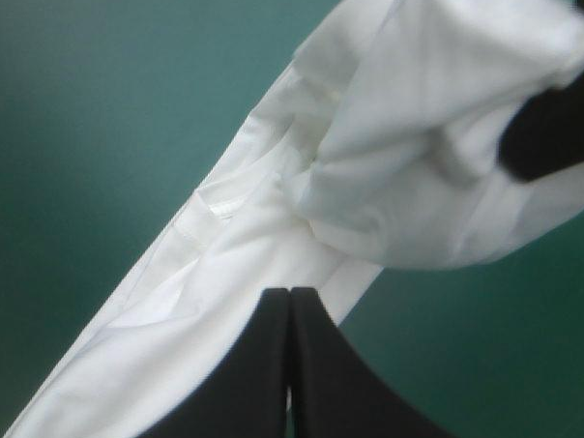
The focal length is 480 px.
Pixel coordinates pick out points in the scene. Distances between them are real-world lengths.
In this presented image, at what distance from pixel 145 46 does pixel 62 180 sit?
105 millimetres

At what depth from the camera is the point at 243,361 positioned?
0.274 ft

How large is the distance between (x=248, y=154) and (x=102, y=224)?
0.104m

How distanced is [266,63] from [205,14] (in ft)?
0.178

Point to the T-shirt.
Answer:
(224, 277)

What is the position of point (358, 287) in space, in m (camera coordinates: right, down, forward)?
(0.044, 0.046, 0.324)

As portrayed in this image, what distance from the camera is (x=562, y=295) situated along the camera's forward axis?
355 mm

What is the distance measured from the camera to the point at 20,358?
0.295 metres

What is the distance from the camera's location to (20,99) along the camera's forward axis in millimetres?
306

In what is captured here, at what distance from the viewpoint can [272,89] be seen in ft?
1.080

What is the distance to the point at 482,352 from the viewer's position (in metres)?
0.341

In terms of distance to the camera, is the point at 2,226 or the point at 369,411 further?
the point at 2,226

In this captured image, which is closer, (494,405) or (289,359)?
(289,359)

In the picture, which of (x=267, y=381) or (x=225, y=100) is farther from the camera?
(x=225, y=100)

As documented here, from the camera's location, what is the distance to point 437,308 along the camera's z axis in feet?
1.112

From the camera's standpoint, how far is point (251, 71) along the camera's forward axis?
1.089 feet

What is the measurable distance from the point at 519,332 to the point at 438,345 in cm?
6.2

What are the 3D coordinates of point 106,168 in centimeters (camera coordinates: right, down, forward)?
(-12.1, -3.3, 31.1)
